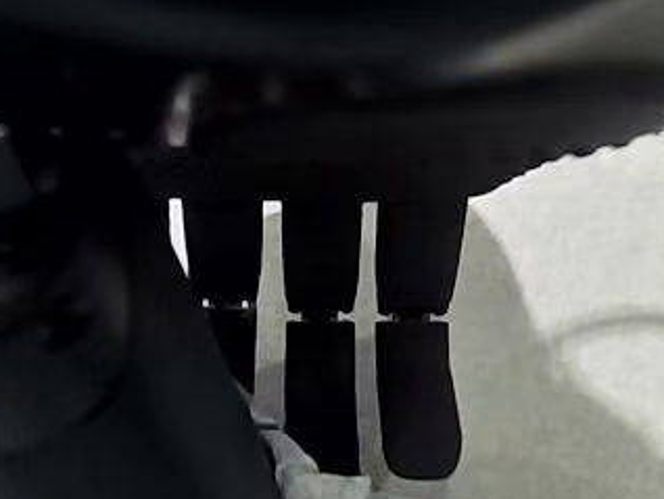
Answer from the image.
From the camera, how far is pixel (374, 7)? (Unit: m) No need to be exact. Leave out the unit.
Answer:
0.06
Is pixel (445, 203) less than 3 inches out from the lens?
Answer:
no
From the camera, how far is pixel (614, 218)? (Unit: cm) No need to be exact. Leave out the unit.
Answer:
21
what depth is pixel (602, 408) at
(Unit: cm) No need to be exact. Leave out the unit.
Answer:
19
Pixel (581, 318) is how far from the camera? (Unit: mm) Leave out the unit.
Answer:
196
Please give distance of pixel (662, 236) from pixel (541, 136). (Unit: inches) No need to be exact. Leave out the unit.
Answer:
6
